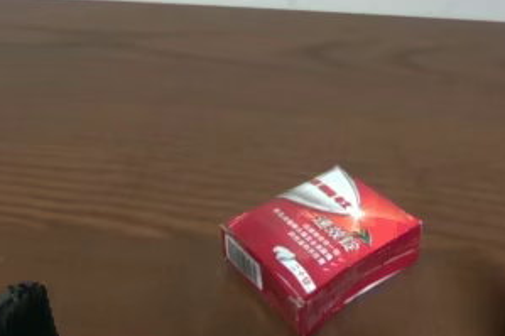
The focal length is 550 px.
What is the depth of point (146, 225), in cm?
34.0
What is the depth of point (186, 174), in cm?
38.1
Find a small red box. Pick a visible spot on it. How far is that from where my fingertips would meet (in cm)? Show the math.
Where the fingertips would meet: at (295, 307), depth ≈ 9.5 cm
Small red box: at (318, 245), depth ≈ 27.8 cm
Forward = object depth − fingertip depth = 27.8 − 9.5 = 18.3 cm
Right of the fingertips ≈ 0.9 cm
Down from the fingertips ≈ 3.3 cm
Straight-line distance = √(forward² + right² + down²) = √(18.3² + 0.9² + 3.3²) = 18.6 cm
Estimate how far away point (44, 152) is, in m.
0.40
